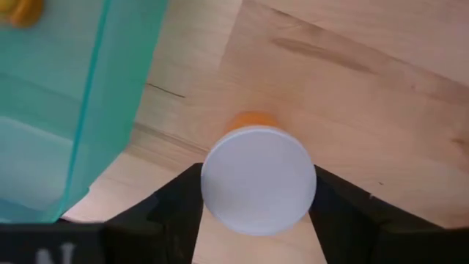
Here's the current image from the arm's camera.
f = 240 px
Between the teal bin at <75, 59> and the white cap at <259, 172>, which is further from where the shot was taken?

The teal bin, it's more distant.

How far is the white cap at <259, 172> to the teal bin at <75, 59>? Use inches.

Around 5.5in.

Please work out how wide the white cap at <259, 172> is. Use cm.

I'd say 4.2cm.

